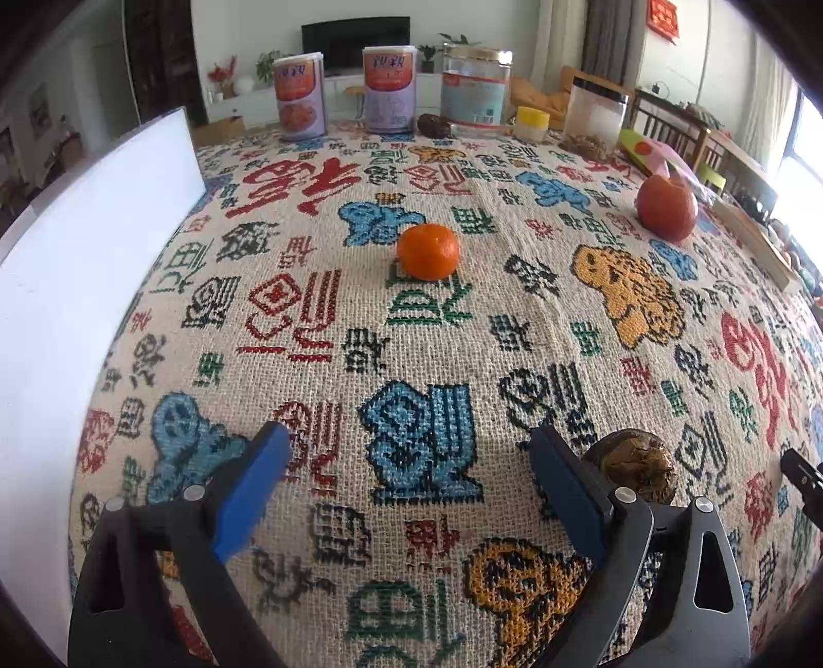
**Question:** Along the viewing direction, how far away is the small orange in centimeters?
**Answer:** Approximately 15.3 cm

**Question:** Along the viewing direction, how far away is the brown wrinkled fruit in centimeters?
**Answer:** Approximately 7.8 cm

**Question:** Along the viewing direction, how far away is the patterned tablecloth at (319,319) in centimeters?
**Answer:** Approximately 15.1 cm

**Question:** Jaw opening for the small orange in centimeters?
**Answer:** Approximately 3.3 cm

